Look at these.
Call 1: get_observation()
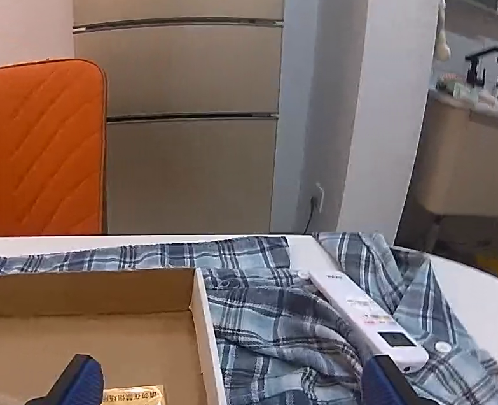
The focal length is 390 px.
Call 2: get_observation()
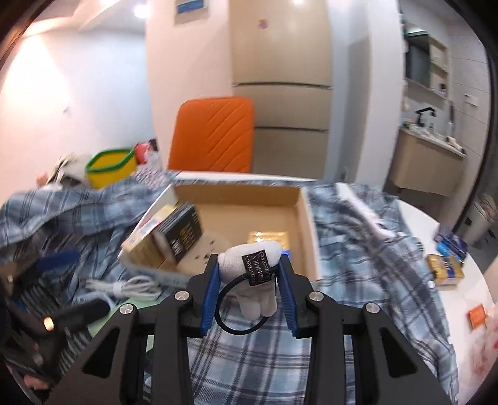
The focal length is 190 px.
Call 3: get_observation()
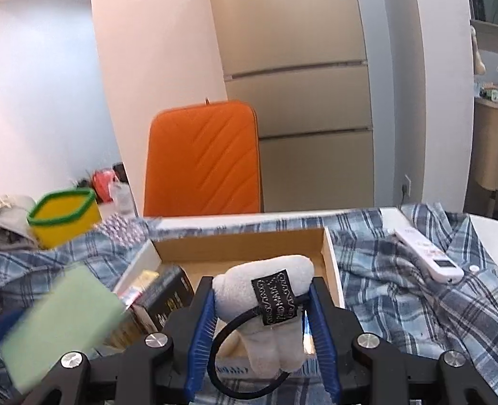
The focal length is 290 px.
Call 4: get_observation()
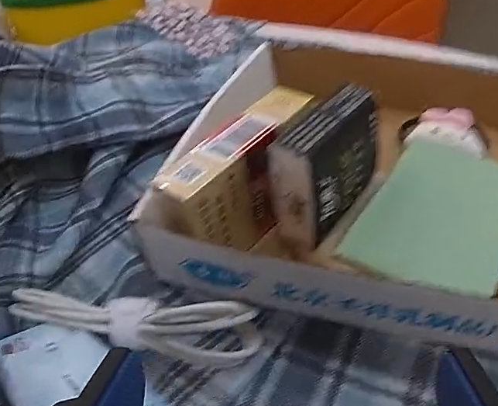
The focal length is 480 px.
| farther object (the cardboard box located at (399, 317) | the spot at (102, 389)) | the cardboard box located at (399, 317) |
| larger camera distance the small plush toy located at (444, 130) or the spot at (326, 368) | the small plush toy located at (444, 130) |
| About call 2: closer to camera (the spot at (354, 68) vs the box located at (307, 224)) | the box located at (307, 224) |
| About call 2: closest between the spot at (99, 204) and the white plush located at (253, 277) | the white plush located at (253, 277) |
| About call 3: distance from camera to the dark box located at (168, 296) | 10.0 inches |
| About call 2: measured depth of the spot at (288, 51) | 26.5 inches |
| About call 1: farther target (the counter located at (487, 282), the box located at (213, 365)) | the counter |
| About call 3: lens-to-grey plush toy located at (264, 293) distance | 4.1 inches |
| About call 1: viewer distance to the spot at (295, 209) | 66.6 inches |
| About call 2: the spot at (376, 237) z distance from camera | 8.9 inches |
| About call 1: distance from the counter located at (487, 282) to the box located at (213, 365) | 12.7 inches |
